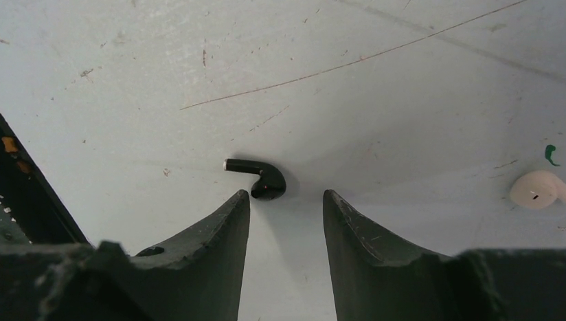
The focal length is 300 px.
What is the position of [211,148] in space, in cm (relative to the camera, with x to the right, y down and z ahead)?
(-3.5, -0.6, 14.7)

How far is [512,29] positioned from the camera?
0.112m

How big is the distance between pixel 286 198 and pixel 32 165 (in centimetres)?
15.7

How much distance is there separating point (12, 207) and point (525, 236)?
0.286 m

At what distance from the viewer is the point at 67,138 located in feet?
0.503

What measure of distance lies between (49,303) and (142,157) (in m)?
0.132

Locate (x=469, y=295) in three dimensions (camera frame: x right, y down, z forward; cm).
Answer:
(2.2, 1.6, 3.4)

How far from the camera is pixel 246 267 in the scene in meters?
0.177

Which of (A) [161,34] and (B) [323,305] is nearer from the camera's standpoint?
(A) [161,34]

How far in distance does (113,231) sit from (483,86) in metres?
0.207

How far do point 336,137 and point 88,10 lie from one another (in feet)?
0.399

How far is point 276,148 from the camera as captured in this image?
143 millimetres

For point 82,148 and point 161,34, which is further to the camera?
point 82,148

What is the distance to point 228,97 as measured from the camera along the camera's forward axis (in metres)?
0.135

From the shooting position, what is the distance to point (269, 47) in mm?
125

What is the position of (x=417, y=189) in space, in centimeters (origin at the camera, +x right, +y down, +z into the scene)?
(6.6, 1.4, 14.4)

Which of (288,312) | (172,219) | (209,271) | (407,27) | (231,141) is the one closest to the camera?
(209,271)

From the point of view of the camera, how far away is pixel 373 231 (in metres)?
0.089

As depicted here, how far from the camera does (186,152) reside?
14.9 cm

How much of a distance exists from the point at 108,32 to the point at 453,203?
0.179m

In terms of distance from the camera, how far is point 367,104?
0.130 meters

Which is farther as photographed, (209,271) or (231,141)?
(231,141)

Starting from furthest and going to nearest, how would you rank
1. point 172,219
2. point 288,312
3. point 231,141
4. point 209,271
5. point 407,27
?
point 288,312 → point 172,219 → point 231,141 → point 407,27 → point 209,271
